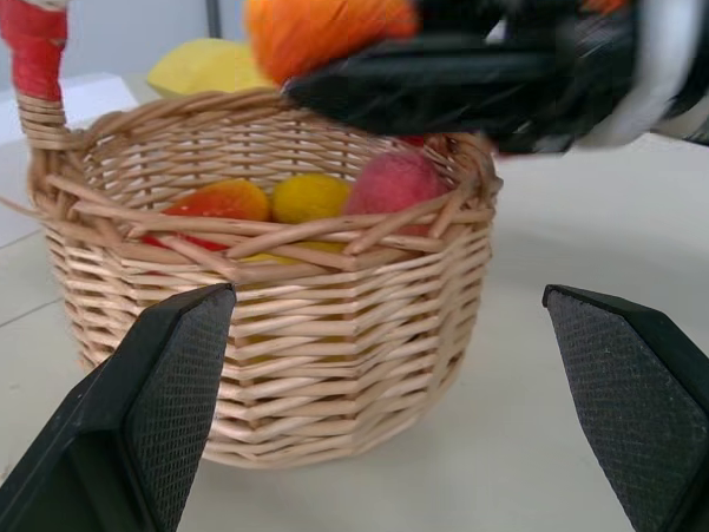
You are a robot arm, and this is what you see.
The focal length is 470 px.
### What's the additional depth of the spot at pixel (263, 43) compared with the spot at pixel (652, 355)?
2.4 inches.

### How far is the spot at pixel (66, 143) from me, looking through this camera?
6.6 inches.

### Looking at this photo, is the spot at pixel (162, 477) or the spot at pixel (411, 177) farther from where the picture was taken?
The spot at pixel (411, 177).

